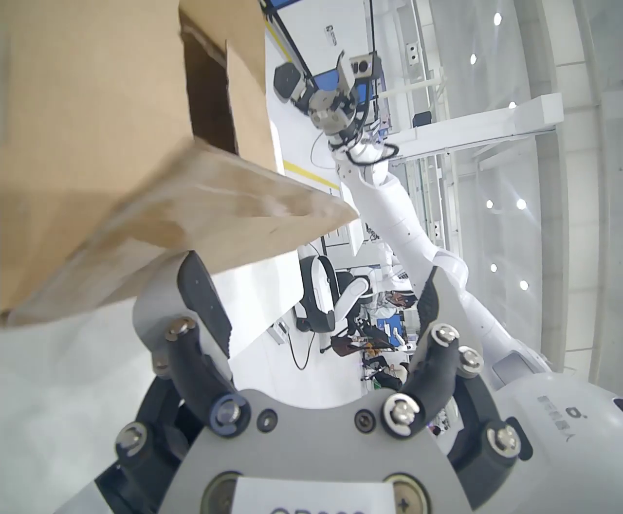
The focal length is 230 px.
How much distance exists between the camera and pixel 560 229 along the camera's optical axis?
5.258 m

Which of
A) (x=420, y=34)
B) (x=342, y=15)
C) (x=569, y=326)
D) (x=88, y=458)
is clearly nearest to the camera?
(x=88, y=458)

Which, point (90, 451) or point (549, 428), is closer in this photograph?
point (90, 451)

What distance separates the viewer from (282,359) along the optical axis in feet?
6.499

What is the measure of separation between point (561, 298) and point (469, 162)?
15.953 feet

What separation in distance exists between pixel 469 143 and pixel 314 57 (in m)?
5.120

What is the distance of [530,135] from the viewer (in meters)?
5.582

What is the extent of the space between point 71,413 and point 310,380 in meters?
2.561

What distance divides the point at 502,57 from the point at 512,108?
5.639 ft

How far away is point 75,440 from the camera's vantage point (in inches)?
7.95

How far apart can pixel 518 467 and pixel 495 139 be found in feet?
25.969

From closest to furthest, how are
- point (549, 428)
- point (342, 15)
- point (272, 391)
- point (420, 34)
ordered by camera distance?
point (549, 428)
point (272, 391)
point (342, 15)
point (420, 34)

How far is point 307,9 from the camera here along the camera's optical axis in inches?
91.10

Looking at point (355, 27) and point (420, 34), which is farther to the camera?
point (420, 34)

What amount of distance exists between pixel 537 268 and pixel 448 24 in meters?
7.331

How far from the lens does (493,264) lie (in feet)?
24.161

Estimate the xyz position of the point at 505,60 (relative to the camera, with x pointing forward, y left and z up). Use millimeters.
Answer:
(5690, -5086, 5346)

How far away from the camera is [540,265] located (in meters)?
5.792

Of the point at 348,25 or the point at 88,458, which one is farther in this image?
the point at 348,25

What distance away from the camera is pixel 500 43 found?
5.652 m

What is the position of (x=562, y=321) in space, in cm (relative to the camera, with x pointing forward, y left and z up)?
(512.6, -585.2, -155.4)

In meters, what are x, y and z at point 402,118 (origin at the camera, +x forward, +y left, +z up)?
(6.892, -2.565, 4.196)

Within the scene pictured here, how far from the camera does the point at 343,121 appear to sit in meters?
0.367
